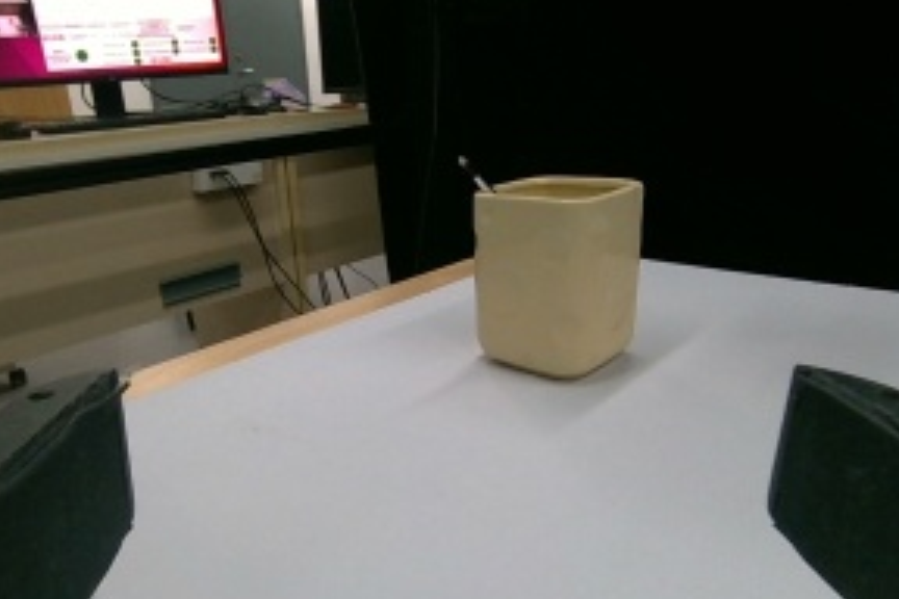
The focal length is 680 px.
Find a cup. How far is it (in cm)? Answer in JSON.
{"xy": [557, 219], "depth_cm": 37.1}
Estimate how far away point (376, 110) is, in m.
1.453
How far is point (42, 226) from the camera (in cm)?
133.7
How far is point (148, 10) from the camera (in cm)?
163.1
